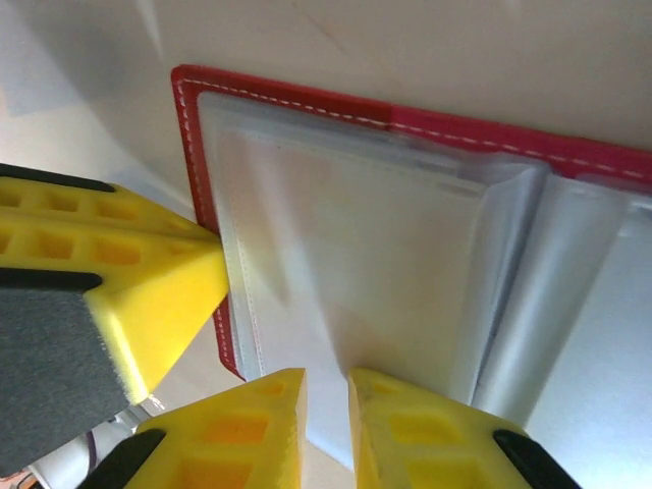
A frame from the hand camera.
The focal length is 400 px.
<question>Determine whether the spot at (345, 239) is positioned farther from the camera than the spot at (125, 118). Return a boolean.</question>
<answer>False</answer>
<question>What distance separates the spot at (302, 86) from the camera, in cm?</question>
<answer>About 7.7 cm.</answer>
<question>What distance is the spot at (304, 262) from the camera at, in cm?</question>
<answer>About 8.6 cm.</answer>
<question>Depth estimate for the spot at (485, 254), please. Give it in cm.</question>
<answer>About 6.0 cm.</answer>
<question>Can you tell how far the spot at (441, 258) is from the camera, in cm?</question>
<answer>About 6.5 cm.</answer>
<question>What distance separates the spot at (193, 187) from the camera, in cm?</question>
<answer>About 10.7 cm.</answer>
